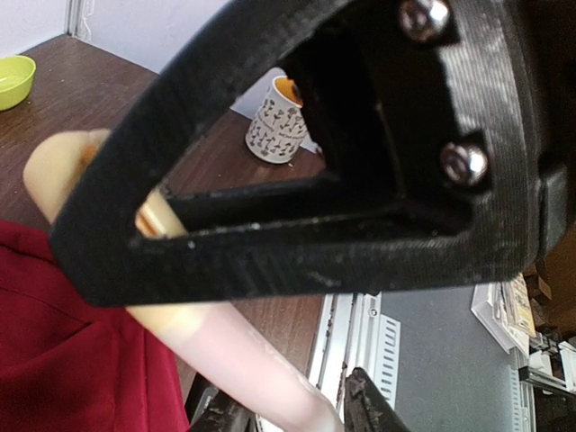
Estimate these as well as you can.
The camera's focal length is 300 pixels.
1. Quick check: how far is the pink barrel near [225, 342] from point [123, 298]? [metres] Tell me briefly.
Approximately 0.03m.
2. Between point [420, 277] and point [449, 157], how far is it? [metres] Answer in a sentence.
I get 0.02m.
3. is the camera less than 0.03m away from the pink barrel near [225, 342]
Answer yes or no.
no
